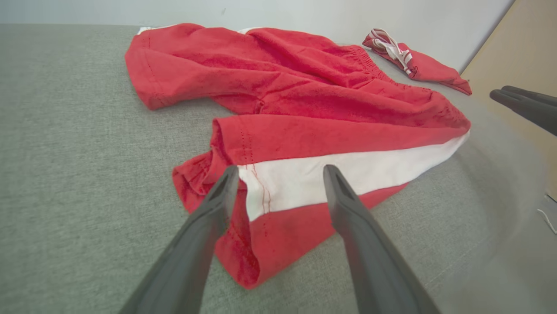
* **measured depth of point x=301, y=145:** 16.8 cm.
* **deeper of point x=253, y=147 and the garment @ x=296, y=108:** The garment @ x=296, y=108.
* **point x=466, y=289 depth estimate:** 15.0 cm.
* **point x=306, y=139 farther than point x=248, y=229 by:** 4.7 cm.
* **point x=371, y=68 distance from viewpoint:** 26.9 cm.
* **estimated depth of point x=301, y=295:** 11.5 cm.
